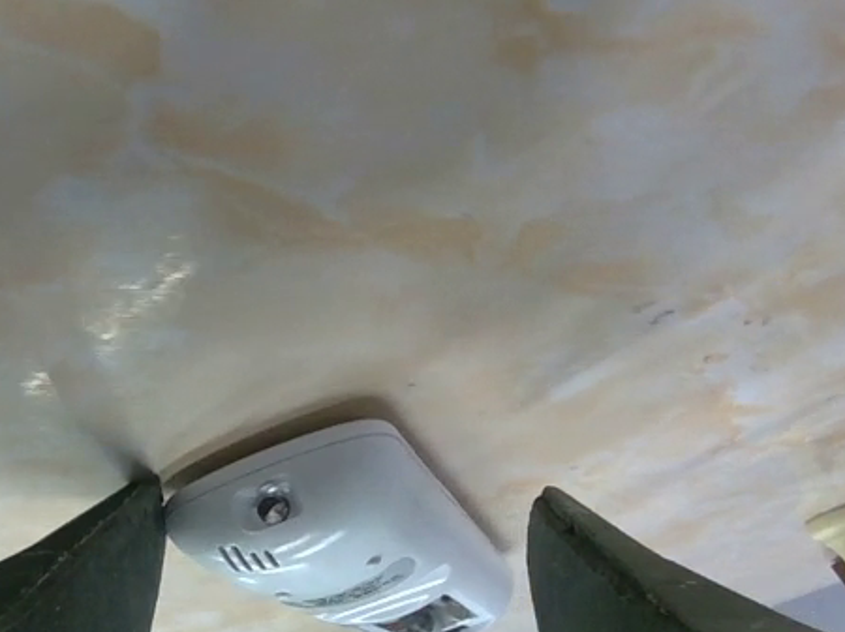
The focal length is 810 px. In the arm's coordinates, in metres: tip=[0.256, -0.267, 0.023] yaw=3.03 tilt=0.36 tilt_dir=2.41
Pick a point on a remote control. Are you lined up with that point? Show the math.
Remote control: at (337, 542)
Spot straight below the gripper: (338, 506)
Error right in the image: about -0.002 m
Error up in the image: about -0.004 m
Image right, in the arm's axes = (cos(yaw), sin(yaw)) = (cos(3.03), sin(3.03)) = (-0.994, 0.111)
Image up, in the arm's axes = (-sin(yaw), cos(yaw)) = (-0.111, -0.994)
Move = error right * image right + error up * image up = -0.002 * (-0.994, 0.111) + (-0.004) * (-0.111, -0.994) = (0.002, 0.004) m
Target = tip + move = (0.256, -0.267) + (0.002, 0.004) = (0.258, -0.263) m
Distance to move = sqrt(0.002^2 + 0.004^2) = 0.004 m
Lined up (within 0.02 m)? 0.004 < 0.02, so yes
